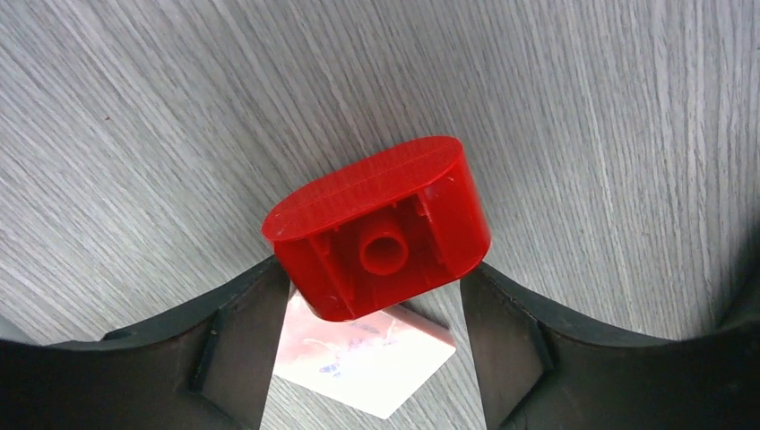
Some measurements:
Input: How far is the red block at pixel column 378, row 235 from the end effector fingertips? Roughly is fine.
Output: About 5cm.
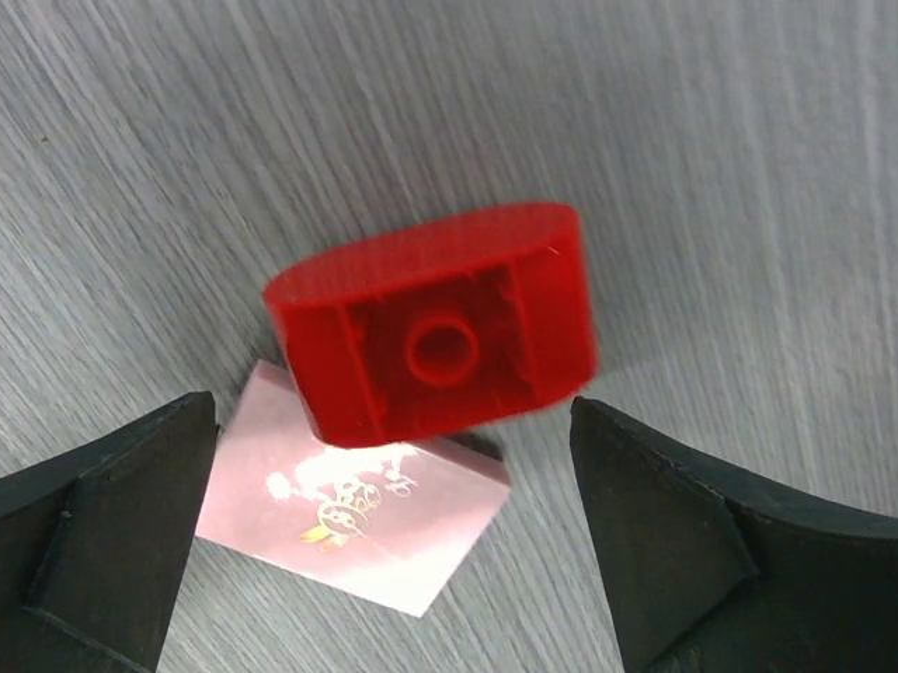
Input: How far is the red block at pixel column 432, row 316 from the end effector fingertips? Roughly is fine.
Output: About 5cm.
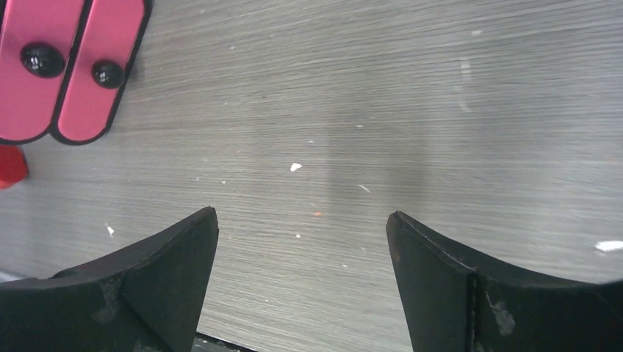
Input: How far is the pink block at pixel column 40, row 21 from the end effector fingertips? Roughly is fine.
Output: About 29cm.
